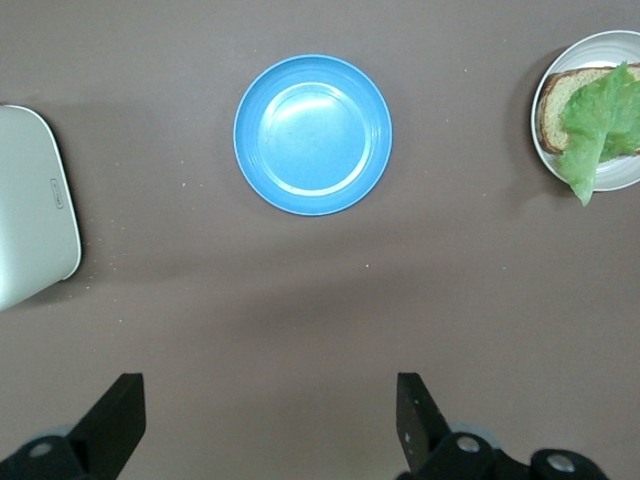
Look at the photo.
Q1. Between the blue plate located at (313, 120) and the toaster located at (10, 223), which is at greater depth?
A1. blue plate

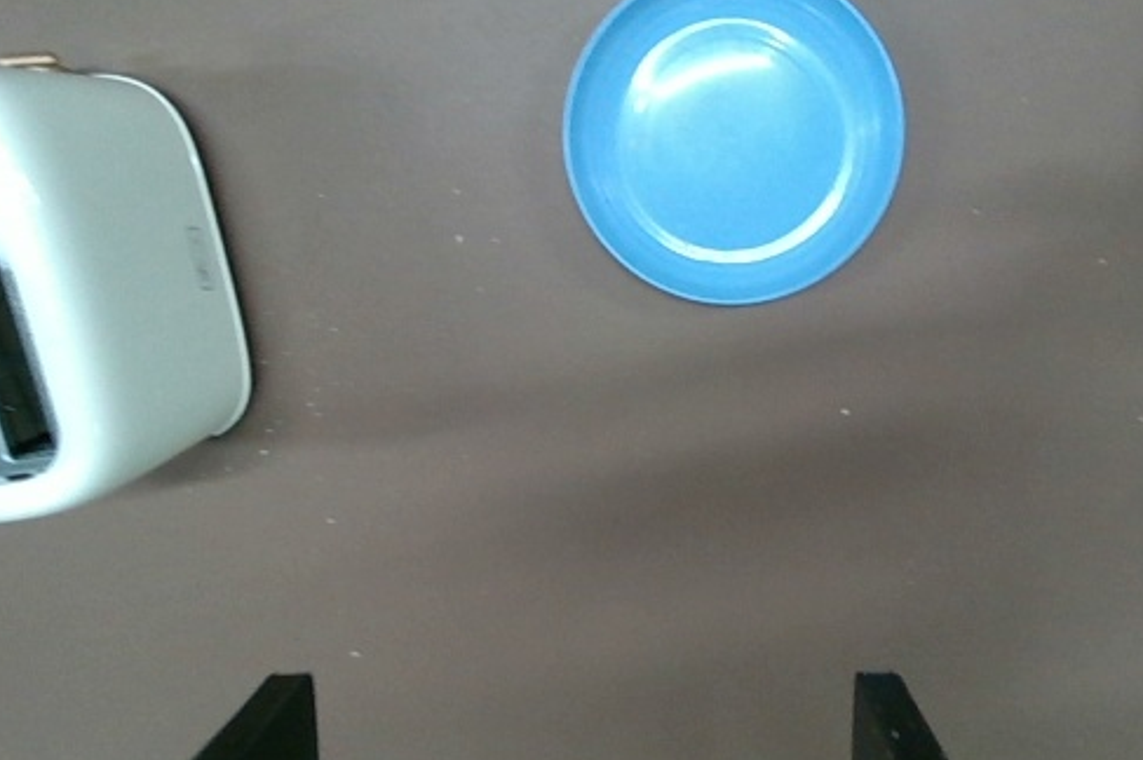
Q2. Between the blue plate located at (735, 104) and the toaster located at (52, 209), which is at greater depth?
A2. blue plate

